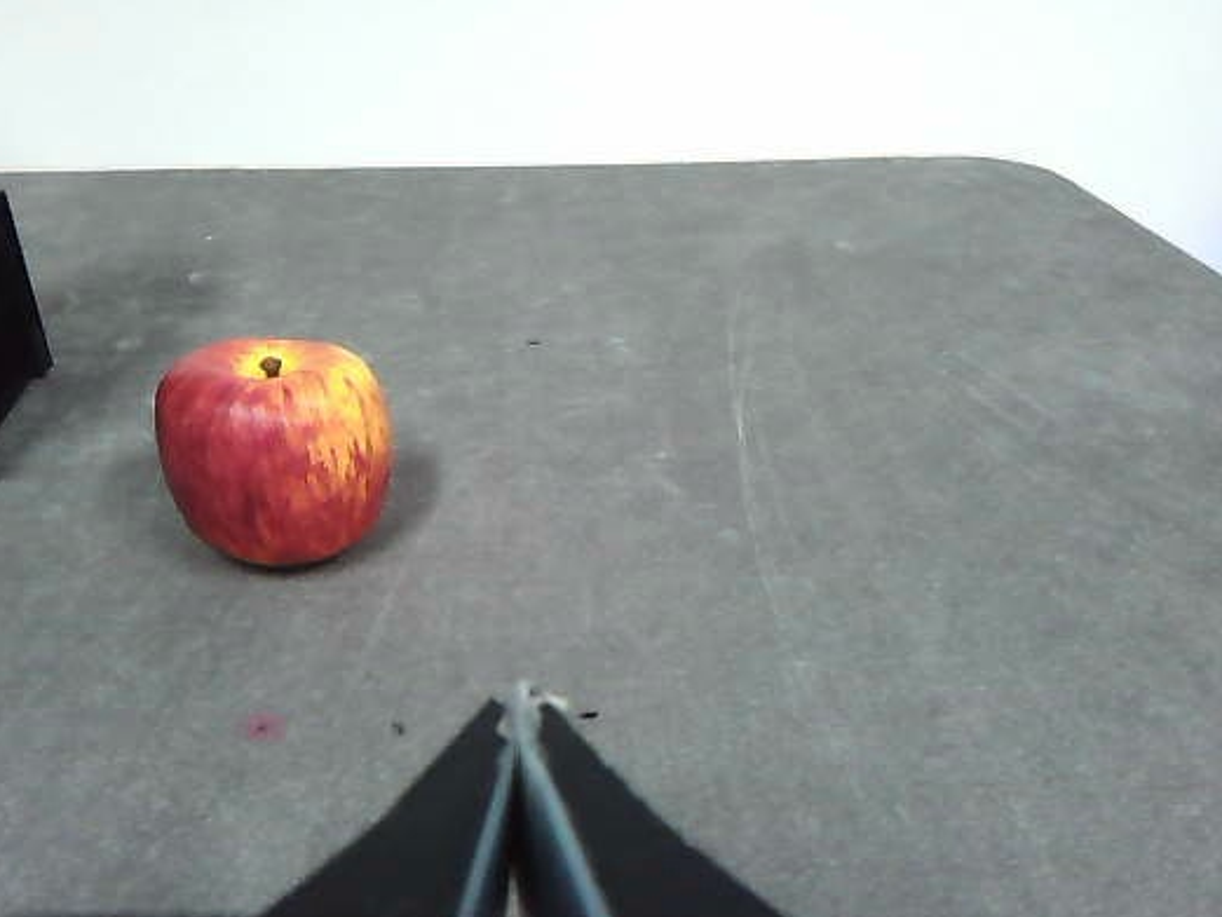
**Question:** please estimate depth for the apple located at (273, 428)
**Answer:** 31.1 cm

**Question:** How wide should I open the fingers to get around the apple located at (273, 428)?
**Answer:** 7.1 cm

